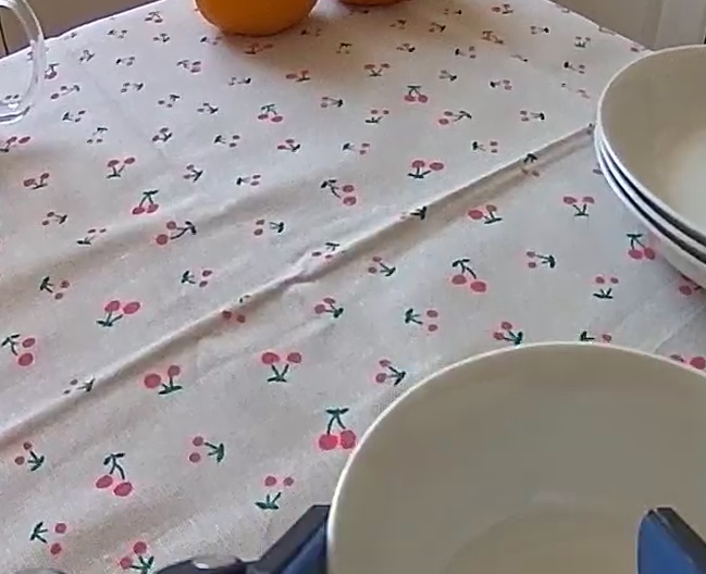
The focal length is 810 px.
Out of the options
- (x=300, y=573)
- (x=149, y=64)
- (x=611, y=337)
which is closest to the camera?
(x=300, y=573)

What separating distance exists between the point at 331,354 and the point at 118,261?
0.344 ft

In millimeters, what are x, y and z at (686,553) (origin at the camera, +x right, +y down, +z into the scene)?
(50, 41, 110)

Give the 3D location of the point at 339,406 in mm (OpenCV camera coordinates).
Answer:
(-5, 40, 270)

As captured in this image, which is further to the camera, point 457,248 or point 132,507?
point 457,248

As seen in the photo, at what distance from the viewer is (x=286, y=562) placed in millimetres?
121

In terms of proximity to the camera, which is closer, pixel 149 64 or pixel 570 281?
pixel 570 281

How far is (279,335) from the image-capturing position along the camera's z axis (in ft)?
0.962

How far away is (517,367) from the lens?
17.4cm

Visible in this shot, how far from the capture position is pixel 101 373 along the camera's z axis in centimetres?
28.3

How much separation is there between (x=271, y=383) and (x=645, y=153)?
191 mm

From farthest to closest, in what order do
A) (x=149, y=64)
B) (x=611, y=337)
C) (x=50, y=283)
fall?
(x=149, y=64) > (x=50, y=283) > (x=611, y=337)

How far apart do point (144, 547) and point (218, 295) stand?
4.27 inches

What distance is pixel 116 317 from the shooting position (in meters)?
0.305

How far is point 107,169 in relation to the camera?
375mm

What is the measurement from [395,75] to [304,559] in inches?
13.70

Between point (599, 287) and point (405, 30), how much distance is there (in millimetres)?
237

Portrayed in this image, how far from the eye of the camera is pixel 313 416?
0.267m

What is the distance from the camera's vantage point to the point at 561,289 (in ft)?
1.005

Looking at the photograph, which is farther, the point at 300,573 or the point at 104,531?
the point at 104,531

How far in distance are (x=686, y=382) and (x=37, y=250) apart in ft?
0.890

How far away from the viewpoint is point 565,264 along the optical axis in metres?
0.317

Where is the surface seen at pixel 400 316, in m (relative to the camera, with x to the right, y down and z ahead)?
(0.017, 0.011, 0.297)
